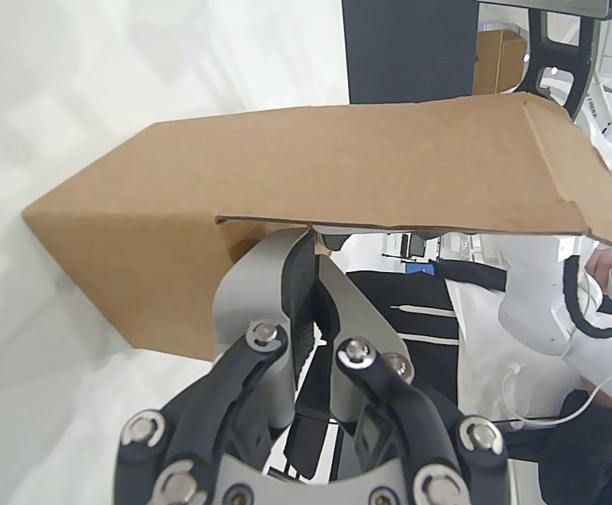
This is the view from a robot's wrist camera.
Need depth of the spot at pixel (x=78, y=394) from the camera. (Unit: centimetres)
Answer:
13.9 centimetres
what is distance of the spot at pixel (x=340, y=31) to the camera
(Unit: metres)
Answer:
0.457 metres
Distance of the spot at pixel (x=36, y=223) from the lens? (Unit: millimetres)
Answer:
117 millimetres
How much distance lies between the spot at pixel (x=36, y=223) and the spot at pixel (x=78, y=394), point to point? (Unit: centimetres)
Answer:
7.2 centimetres
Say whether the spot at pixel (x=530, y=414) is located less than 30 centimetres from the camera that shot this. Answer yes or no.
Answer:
No
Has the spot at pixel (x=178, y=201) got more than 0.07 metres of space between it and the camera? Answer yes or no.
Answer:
Yes
